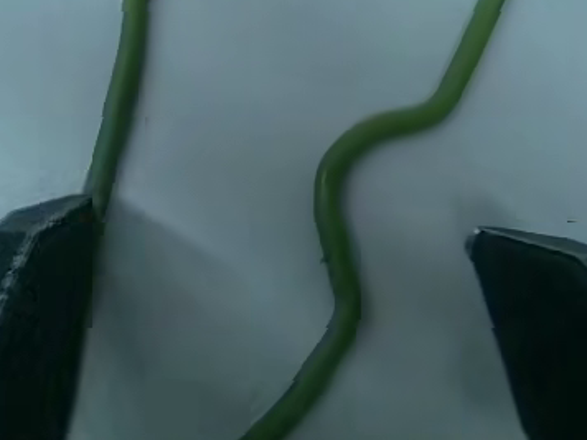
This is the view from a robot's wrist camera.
pixel [292, 150] z distance from camera = 4.3 inches
pixel [162, 236] z distance from camera = 4.1 inches
pixel [544, 38] z distance from camera = 4.9 inches
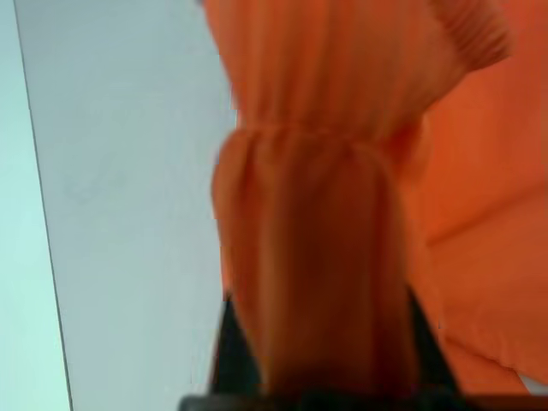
pixel [338, 126] z distance from camera = 3.1 inches
pixel [122, 379] z distance from camera = 7.7 inches
pixel [90, 59] z distance from camera = 12.4 inches
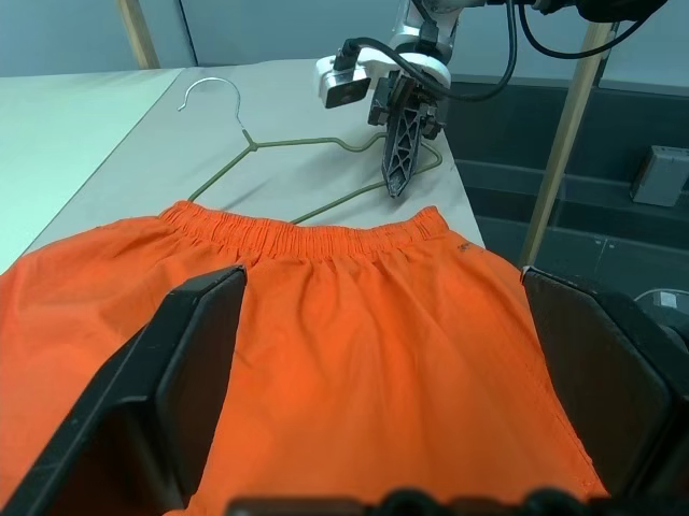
pixel [574, 381] z distance from camera = 3.3 inches
pixel [120, 315] z distance from camera = 9.8 inches
pixel [424, 334] z distance from camera = 9.4 inches
